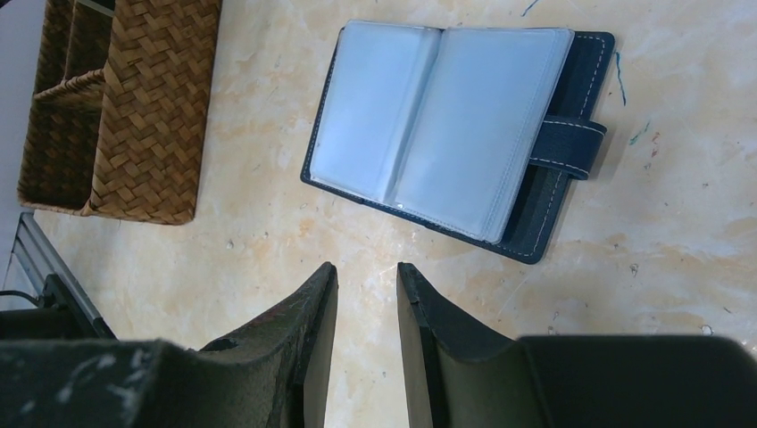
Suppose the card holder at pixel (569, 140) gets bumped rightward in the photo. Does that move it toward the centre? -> no
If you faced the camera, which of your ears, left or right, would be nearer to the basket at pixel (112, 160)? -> right
